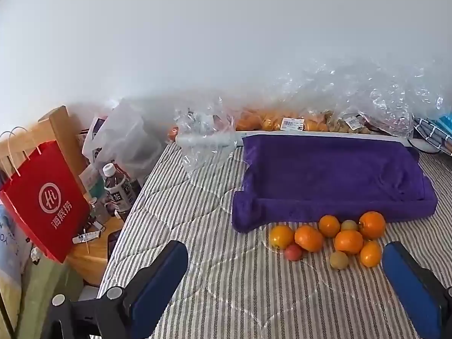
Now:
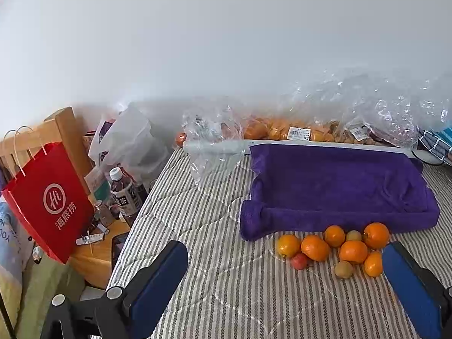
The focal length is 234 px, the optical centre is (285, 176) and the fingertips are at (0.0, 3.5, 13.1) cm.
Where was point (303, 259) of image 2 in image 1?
[297, 250]
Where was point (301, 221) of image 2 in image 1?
[295, 211]
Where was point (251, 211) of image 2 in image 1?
[243, 202]
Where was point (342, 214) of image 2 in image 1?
[337, 204]
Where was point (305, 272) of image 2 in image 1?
[299, 263]
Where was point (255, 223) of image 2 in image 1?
[248, 214]
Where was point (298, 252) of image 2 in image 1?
[292, 243]
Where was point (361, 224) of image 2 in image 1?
[356, 213]
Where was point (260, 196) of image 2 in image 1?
[252, 187]
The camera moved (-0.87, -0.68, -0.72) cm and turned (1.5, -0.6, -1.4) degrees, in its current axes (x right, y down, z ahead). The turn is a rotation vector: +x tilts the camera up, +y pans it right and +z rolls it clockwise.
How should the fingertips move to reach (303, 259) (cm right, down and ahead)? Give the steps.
Match in image 1: (297, 250)
Lens distortion: small
Without the rotation = (297, 250) rotated by (-1.5, 0.6, 1.4) degrees = (298, 257)
Shift in x = 298 - 303 = -5 px, too small to triangulate
Depth by eye ≈ 30.7 cm
Right of the camera ≈ 2.5 cm
Down from the camera ≈ 11.5 cm
Offset = (right, down, depth) - fingertips = (2.5, 11.5, 30.7) - (0.0, 3.5, 13.1) = (2.5, 8.0, 17.6) cm
Would closing now pinch that exact spot? no
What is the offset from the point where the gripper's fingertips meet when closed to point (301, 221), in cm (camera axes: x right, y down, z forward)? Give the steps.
Match in image 1: (295, 211)
Lens distortion: small
Without the rotation = (295, 211) rotated by (-1.5, 0.6, 1.4) degrees = (297, 218)
Shift in x = 297 - 301 = -4 px, too small to triangulate
Depth by eye ≈ 35.9 cm
Right of the camera ≈ 2.5 cm
Down from the camera ≈ 7.1 cm
Offset = (right, down, depth) - fingertips = (2.5, 7.1, 35.9) - (0.0, 3.5, 13.1) = (2.5, 3.6, 22.8) cm
Would closing now pinch that exact spot? no
